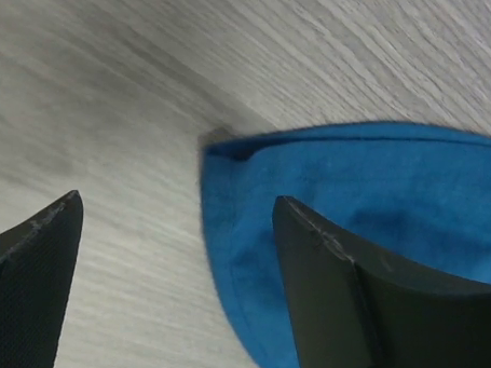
the blue cloth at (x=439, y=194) offset from the jaw tips along pointing direction (meters):
0.032
left or right from the fingertips to the blue cloth:
right
